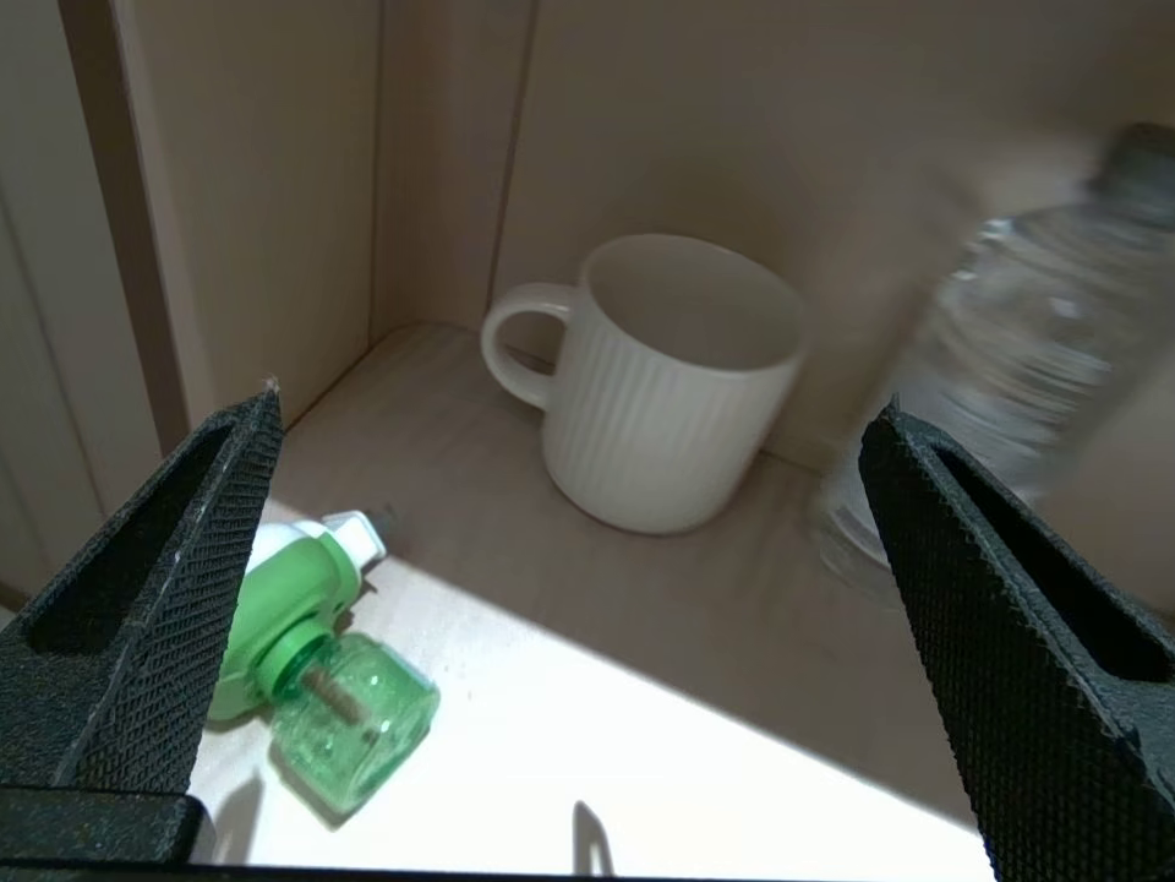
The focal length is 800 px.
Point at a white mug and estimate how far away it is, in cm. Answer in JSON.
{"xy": [659, 379], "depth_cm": 28.5}
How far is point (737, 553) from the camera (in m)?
0.341
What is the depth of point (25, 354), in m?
0.693
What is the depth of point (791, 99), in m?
0.289
